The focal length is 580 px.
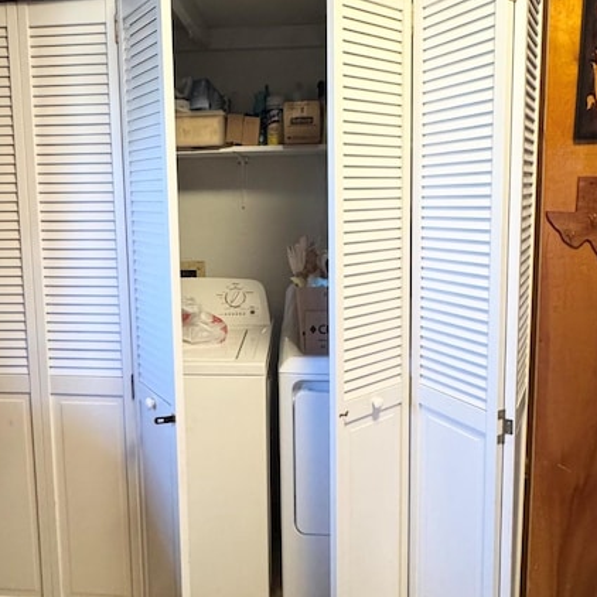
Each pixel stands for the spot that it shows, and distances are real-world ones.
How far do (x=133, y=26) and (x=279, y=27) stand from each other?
95 cm

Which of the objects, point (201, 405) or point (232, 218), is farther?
point (232, 218)

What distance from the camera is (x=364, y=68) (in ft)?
4.74

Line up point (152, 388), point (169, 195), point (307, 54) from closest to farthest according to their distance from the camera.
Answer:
point (169, 195), point (152, 388), point (307, 54)

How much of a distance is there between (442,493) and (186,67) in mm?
1812

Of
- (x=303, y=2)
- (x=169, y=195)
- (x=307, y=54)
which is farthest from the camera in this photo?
(x=307, y=54)

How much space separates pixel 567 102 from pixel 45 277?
1.56 metres

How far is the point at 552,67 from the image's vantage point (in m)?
1.55

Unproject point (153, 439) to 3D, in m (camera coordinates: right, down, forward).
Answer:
(-0.41, 0.39, 1.66)

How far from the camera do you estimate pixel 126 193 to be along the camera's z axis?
1.63 metres

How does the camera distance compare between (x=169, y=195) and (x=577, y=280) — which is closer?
(x=169, y=195)

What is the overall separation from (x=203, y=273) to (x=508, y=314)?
134 centimetres

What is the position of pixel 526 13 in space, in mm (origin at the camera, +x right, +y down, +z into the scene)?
(531, -666, 1333)

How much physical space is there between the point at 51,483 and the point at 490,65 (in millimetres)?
1729

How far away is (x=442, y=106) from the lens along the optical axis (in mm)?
1484

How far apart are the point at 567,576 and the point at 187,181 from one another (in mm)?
1876

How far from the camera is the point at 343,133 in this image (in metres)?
1.43

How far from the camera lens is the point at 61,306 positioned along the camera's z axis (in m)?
1.71

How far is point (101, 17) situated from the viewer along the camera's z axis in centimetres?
154

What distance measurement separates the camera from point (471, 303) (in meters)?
1.50

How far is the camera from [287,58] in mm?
2282

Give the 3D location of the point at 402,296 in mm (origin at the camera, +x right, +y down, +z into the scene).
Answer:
(289, -10, 1653)
